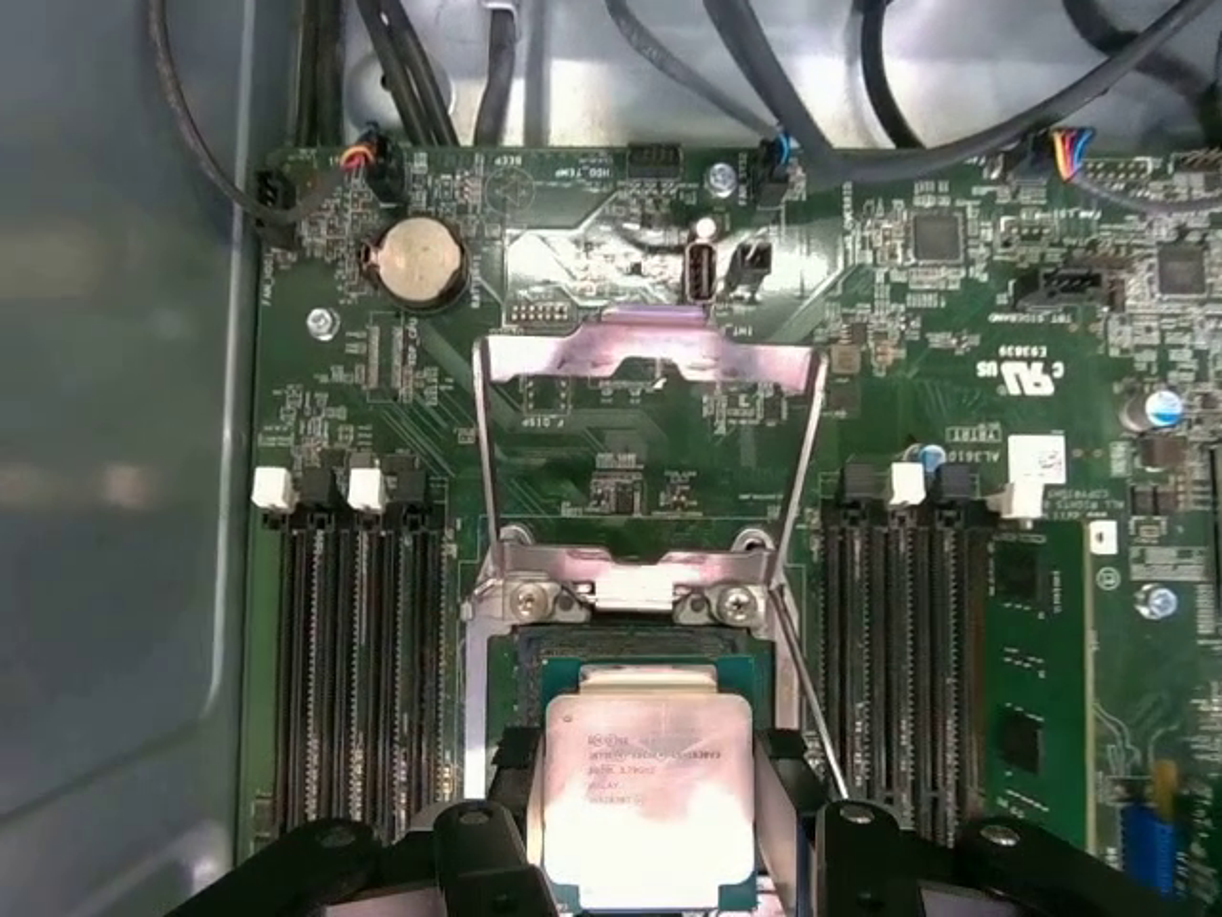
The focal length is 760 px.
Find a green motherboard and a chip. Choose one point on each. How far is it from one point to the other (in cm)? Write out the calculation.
Green motherboard: pixel (1016, 660), depth ≈ 15.5 cm
Chip: pixel (936, 230), depth ≈ 18.0 cm
Difference in the image plane ≈ 9.7 cm
Depth difference = 18.0 − 15.5 = 2.5 cm
Straight-line distance = √(difference in the image plane² + depth difference²) = √(9.7² + 2.5²) = 10.0 cm
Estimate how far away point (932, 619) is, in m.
0.170
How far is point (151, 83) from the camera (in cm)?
14.2
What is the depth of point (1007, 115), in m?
0.195
